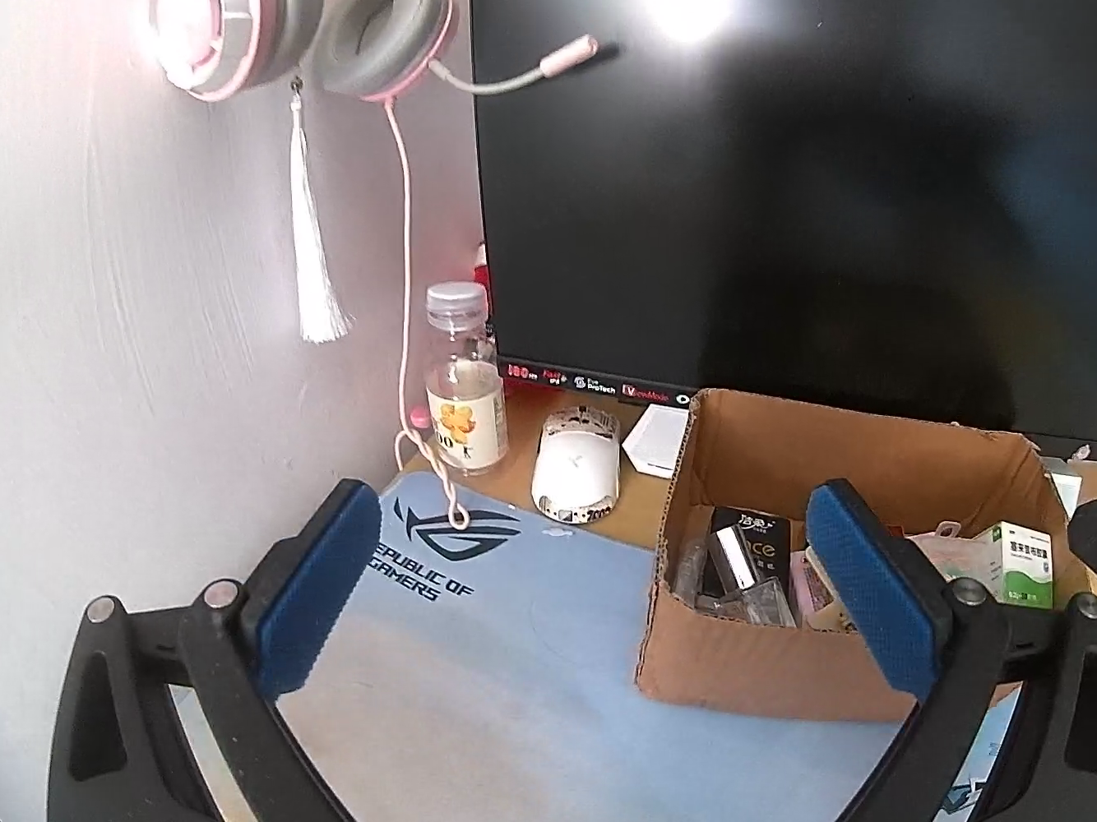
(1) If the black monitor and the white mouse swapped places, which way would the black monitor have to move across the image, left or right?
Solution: left
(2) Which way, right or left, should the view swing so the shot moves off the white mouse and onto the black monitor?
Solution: right
